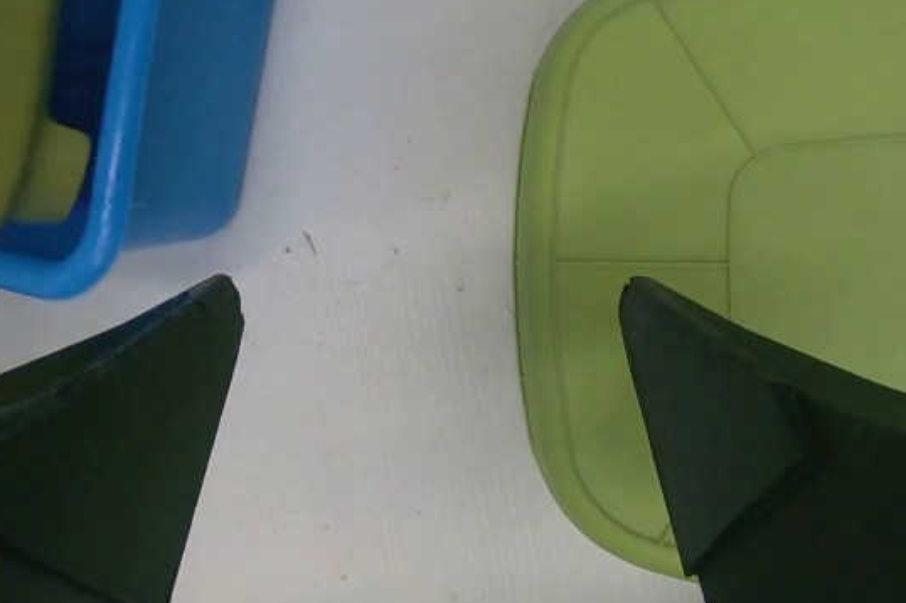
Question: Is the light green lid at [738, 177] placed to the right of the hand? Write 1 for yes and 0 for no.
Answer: 1

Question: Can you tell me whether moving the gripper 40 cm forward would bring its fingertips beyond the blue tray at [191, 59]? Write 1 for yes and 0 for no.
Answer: 1

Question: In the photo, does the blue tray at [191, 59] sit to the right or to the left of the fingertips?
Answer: Left.

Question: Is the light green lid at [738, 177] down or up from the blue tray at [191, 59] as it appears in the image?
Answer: Down.

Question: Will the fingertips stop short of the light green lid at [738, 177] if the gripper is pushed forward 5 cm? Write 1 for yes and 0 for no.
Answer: 1

